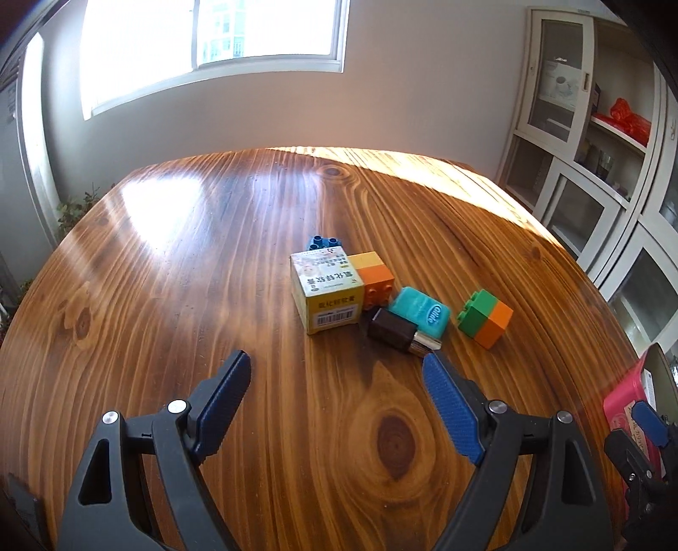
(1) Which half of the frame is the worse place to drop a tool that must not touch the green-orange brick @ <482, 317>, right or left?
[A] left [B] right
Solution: B
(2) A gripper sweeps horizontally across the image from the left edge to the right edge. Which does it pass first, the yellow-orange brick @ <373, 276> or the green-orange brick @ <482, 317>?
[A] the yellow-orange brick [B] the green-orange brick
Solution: A
